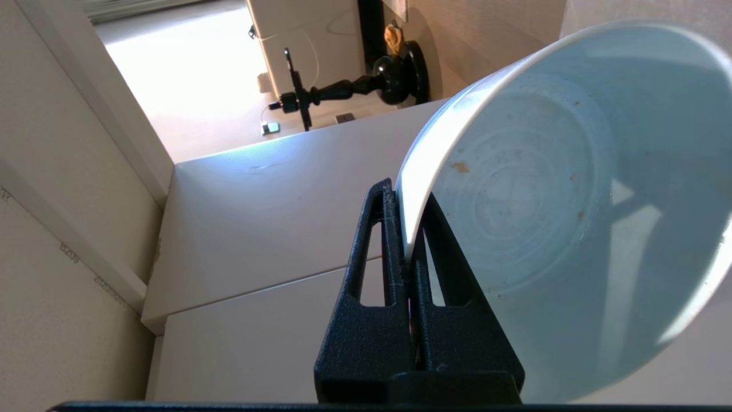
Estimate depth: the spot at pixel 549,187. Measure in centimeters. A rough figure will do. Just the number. 18
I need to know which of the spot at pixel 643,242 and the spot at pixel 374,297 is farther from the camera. spot at pixel 374,297
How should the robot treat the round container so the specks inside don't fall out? Keep a firm grip and avoid tipping it.
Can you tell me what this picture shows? A black gripper pinches the rim of a pale round container with some specks inside, with white flat surfaces and a dark turned stand behind it.
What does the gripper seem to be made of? It seems to be made of black plastic.
